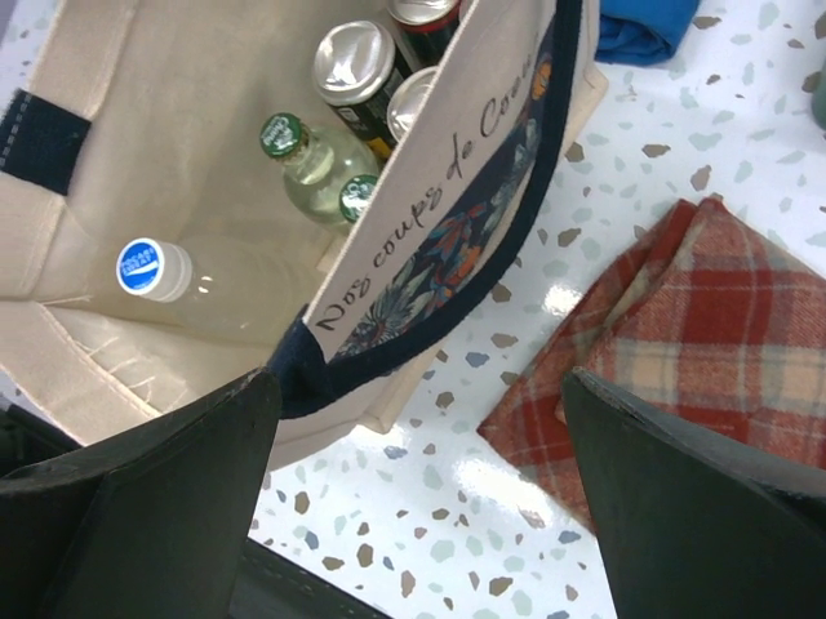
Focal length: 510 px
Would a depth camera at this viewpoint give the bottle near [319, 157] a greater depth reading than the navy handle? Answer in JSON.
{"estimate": "yes"}

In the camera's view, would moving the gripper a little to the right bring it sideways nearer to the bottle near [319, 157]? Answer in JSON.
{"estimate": "no"}

